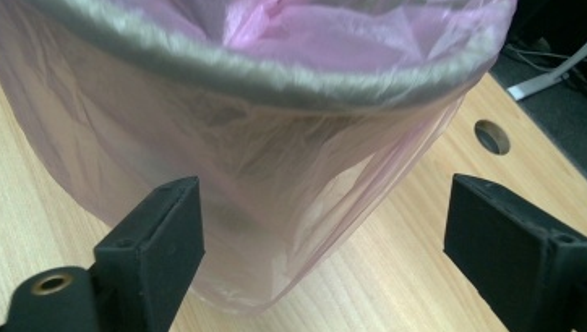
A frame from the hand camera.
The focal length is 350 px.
For this image, determine the depth of pixel <522, 88>.
about 63.3 inches

need distance pixel <527, 52> to pixel <419, 303>
about 77.3 inches

I'd like the distance from the camera to pixel <527, 52>.
about 69.7 inches

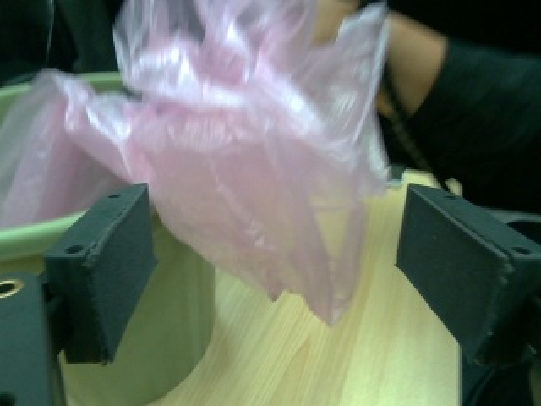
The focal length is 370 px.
For this image, determine the depth of pixel <298, 315>.
about 13.8 inches

need distance pixel <301, 356> to pixel <298, 315>
about 1.7 inches

I'd like the distance from the camera to pixel <183, 325>.
about 10.2 inches

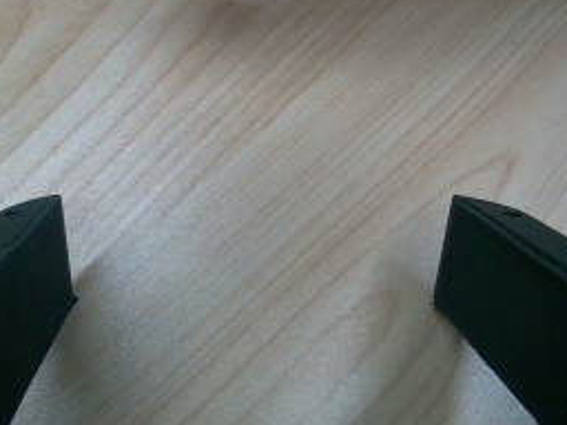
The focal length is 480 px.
For this image, determine the depth of pixel <324, 12>.
about 5.7 inches

need distance pixel <253, 395> to pixel <468, 235>
about 2.0 inches

I'd like the distance from the camera to pixel <506, 297>.
about 3.1 inches

